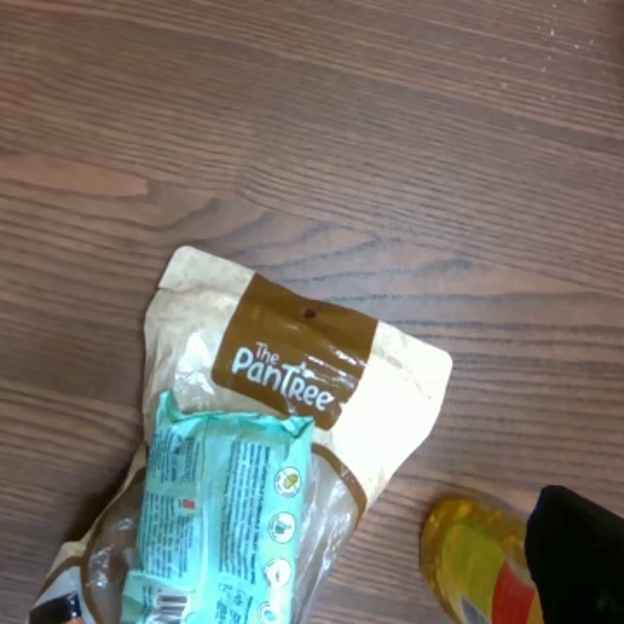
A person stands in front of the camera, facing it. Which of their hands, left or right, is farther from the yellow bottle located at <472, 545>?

right

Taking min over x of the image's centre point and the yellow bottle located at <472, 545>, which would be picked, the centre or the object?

the centre

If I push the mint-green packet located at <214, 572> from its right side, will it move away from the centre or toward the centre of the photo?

away from the centre

